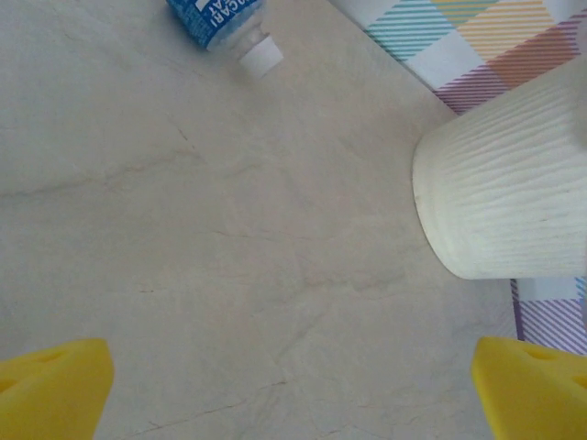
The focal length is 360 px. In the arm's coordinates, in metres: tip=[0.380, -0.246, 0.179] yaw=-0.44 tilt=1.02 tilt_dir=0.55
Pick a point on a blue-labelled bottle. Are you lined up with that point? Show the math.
Blue-labelled bottle: at (215, 18)
Going straight down, the gripper lands at: (108, 352)
Error right in the picture ≈ 0.020 m
Error up in the picture ≈ 0.215 m
Picture right, in the arm's axes = (cos(yaw), sin(yaw)) = (cos(-0.44), sin(-0.44)) = (0.905, -0.426)
Picture up, in the arm's axes = (-sin(yaw), cos(yaw)) = (0.426, 0.905)
Move = error right * picture right + error up * picture up = 0.020 * (0.905, -0.426) + 0.215 * (0.426, 0.905) = (0.110, 0.186) m
Goal = tip + move = (0.380, -0.246) + (0.110, 0.186) = (0.490, -0.060) m
Distance to move = sqrt(0.110^2 + 0.186^2) = 0.216 m
Lined up (within 0.02 m)? 0.216 >= 0.02, so no
